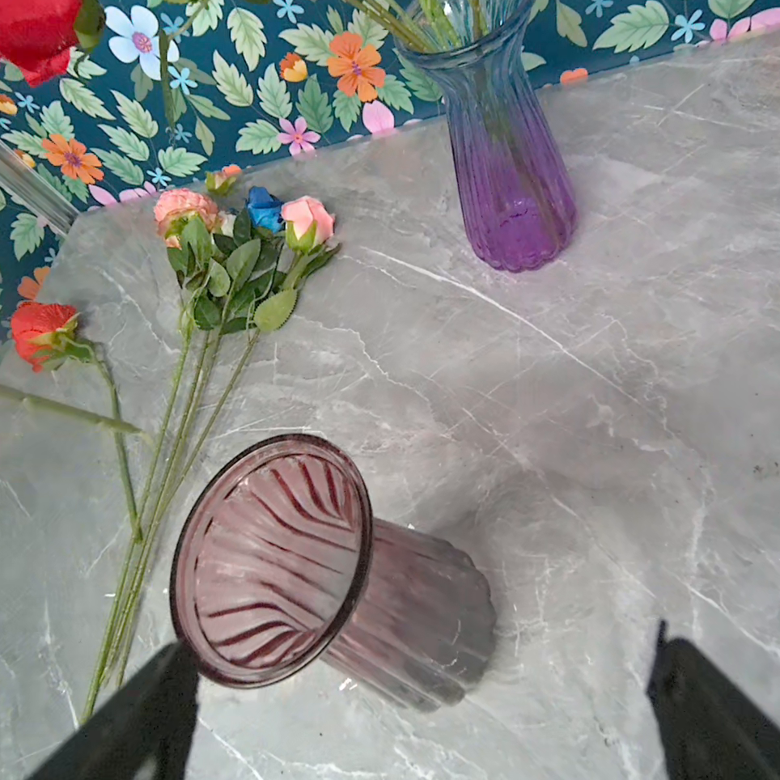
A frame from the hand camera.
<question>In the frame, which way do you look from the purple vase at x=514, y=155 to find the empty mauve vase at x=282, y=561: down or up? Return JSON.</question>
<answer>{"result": "down"}</answer>
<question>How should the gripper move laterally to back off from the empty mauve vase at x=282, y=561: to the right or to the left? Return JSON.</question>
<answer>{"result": "right"}</answer>
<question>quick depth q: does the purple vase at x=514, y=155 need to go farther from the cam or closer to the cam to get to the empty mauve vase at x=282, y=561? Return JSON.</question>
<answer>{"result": "closer"}</answer>
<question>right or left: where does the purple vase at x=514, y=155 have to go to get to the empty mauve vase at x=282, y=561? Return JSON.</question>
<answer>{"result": "left"}</answer>
